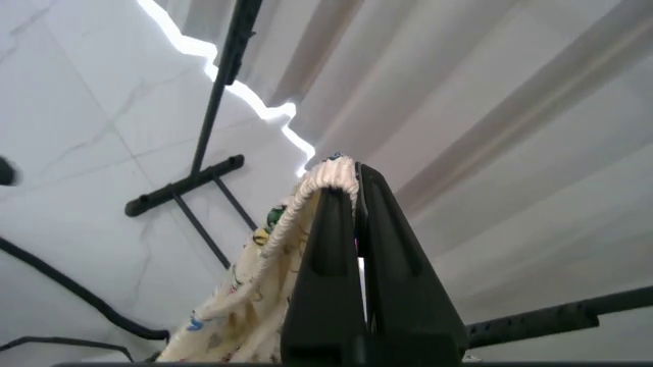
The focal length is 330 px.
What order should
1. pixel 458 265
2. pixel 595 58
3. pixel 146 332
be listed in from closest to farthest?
1. pixel 595 58
2. pixel 146 332
3. pixel 458 265

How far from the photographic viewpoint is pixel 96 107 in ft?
3.28

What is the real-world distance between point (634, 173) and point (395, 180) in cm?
58.2

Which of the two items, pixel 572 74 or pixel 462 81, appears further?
pixel 462 81

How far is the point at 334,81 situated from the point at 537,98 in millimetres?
592

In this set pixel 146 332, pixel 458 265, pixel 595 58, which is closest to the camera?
pixel 595 58

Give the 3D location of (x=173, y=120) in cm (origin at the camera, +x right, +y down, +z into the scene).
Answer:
(-50.5, -20.4, 110.8)

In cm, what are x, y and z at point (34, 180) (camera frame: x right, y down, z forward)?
(-74.0, 0.0, 82.9)

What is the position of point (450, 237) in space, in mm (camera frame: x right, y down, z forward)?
(396, 174, 1029)

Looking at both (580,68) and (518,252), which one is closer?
(580,68)

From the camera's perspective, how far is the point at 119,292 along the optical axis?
81.2 cm

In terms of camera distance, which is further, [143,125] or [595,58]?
[143,125]

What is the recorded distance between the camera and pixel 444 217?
1010 mm

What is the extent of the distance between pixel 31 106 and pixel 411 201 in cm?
115.1

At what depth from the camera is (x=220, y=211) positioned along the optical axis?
1.05 metres

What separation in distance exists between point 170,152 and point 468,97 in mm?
892

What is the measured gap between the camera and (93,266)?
2.652ft

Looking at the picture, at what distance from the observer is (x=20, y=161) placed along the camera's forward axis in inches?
33.10

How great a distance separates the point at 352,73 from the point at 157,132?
0.66m

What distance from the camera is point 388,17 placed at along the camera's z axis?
890 millimetres

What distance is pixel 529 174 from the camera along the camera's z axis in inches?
31.42

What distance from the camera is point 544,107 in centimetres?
72.6

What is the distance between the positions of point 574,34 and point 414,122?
1.343ft
